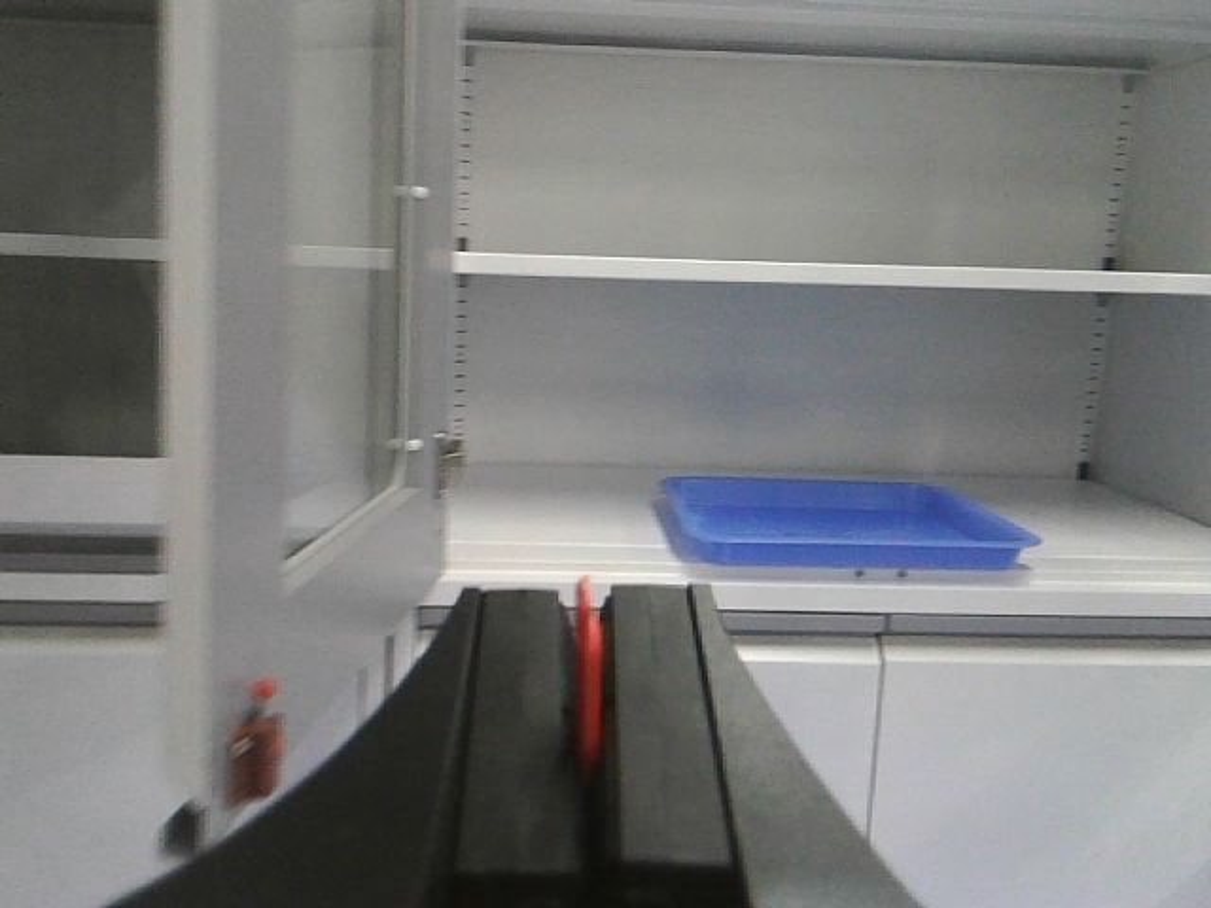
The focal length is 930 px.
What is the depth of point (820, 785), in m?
0.080
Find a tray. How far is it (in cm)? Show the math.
Location: (729, 519)
Endpoints: (673, 519), (1023, 528)
Span in pixels = sqrt((1023 - 673)**2 + (528 - 519)**2) = 350 px
Actual span ~ 34.0 cm
Distance = focal length * actual span / span in pixels = 930 * 34.0 / 350 = 90.3 cm
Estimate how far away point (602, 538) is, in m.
0.941
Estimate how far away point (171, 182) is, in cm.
37.4
